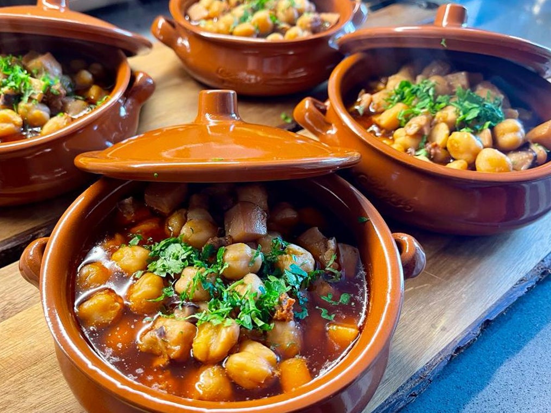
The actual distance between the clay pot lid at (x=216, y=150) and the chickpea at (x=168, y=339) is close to 3 inches.
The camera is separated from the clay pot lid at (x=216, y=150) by 12 inches.
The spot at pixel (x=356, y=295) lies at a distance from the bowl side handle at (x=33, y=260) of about 5 inches.
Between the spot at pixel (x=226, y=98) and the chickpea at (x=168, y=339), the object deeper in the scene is the spot at pixel (x=226, y=98).
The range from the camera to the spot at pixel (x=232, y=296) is 12 inches.
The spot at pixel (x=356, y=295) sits 12 inches from the camera.
